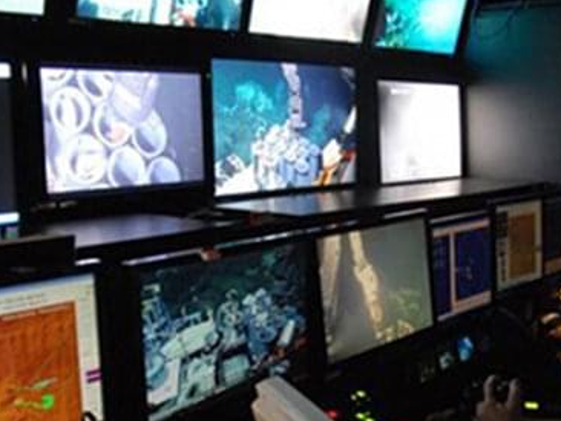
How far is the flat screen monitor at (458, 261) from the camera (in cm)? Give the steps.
Opposite edges: (458, 217), (463, 313)
Physical size ≈ 33.7 cm
Apparent size = √((463 − 458)² + (313 − 217)²) = 96 px
Focal length ≈ 870 px
Depth = focal length × physical size ÷ apparent size = 870 × 33.7 ÷ 96 = 305.4 cm
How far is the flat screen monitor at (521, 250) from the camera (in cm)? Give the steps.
Opposite edges: (516, 202), (518, 285)
Physical size ≈ 32.3 cm
Apparent size = √((518 − 516)² + (285 − 202)²) = 83 px
Depth = focal length × physical size ÷ apparent size = 870 × 32.3 ÷ 83 = 338.6 cm
